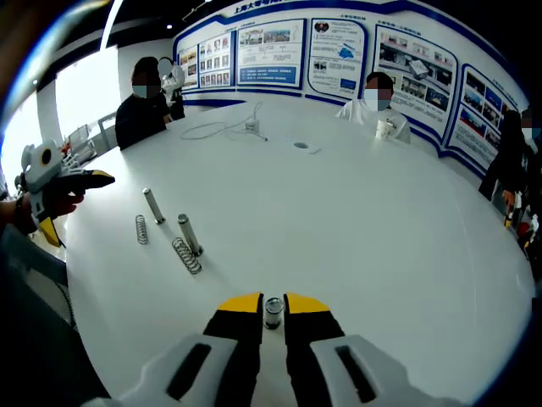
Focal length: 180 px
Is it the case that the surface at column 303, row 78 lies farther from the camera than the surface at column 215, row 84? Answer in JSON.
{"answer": false}
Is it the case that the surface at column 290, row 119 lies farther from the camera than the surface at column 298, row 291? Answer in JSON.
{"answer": true}
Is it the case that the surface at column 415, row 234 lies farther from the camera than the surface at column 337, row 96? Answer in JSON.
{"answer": false}
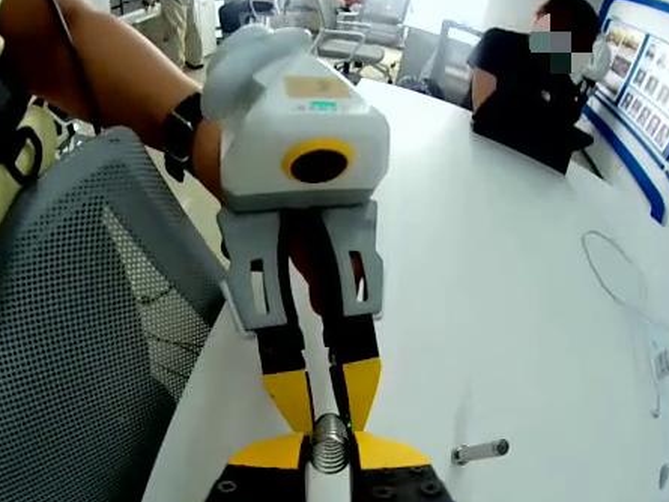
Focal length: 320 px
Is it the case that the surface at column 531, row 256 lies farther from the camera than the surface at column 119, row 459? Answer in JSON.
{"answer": true}
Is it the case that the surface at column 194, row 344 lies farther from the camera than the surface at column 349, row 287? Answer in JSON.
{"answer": true}
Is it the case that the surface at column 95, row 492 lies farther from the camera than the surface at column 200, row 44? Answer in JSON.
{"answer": false}
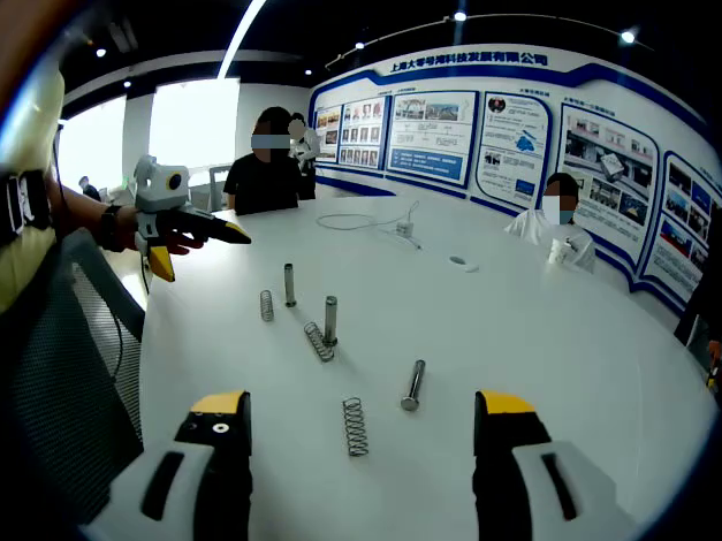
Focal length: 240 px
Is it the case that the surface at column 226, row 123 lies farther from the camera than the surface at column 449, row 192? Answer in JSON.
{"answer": true}
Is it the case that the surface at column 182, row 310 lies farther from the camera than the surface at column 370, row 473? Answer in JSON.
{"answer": true}
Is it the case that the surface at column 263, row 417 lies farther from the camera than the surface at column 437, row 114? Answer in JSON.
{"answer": false}
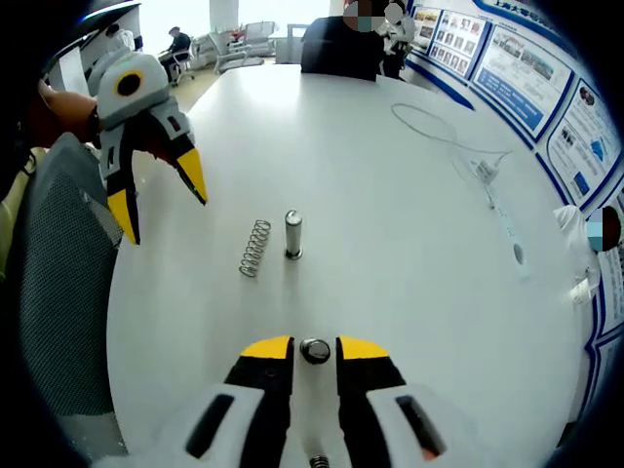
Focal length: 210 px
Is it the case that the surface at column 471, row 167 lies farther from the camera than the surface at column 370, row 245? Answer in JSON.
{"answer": true}
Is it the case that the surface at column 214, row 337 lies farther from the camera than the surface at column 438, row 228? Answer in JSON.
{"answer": false}
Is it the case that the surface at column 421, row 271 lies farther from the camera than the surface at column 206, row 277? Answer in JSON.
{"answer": true}
